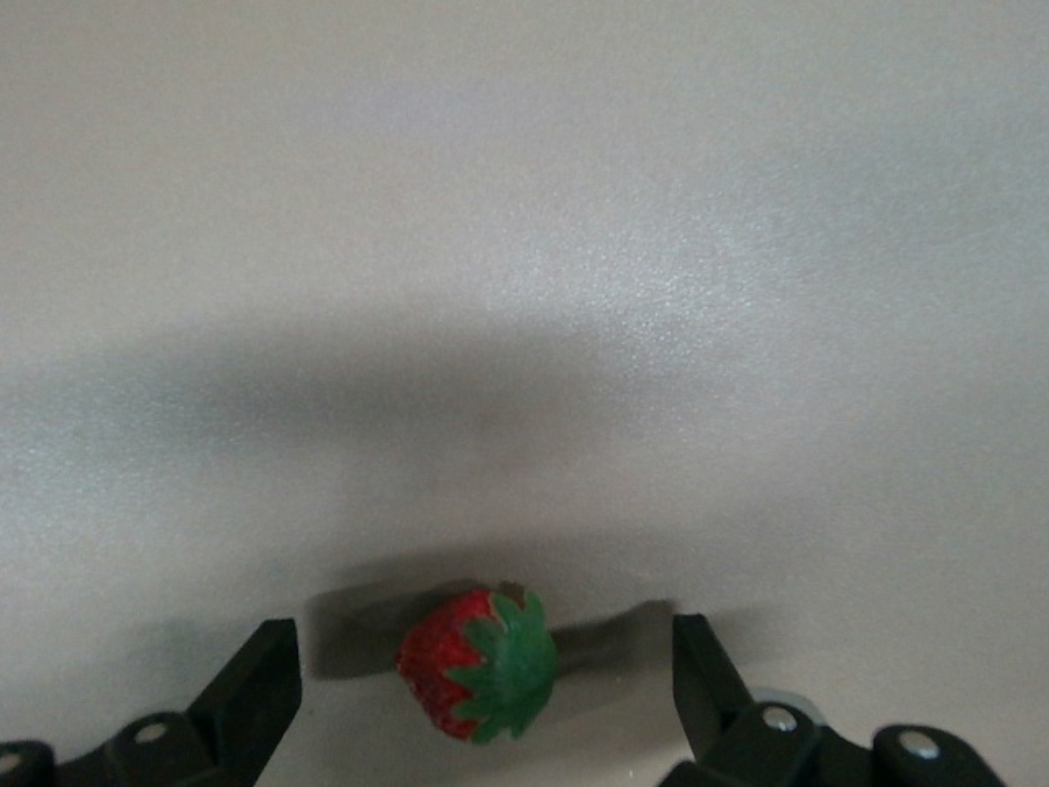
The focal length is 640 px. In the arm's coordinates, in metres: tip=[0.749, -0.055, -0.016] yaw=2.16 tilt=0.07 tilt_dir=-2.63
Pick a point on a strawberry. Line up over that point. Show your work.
Strawberry: at (479, 663)
Going straight down, the gripper lands at: (486, 627)
Error right in the image ~ 0.001 m
Error up in the image ~ 0.004 m
Image right, in the arm's axes = (cos(yaw), sin(yaw)) = (cos(2.16), sin(2.16)) = (-0.556, 0.831)
Image up, in the arm's axes = (-sin(yaw), cos(yaw)) = (-0.831, -0.556)
Move = error right * image right + error up * image up = 0.001 * (-0.556, 0.831) + 0.004 * (-0.831, -0.556) = (-0.004, -0.001) m
Target = tip + move = (0.749, -0.055) + (-0.004, -0.001) = (0.745, -0.056) m
Distance to move = sqrt((-0.004)**2 + (-0.001)**2) = 0.004 m
Lined up already (within 0.02 m)? 0.004 < 0.02, so yes
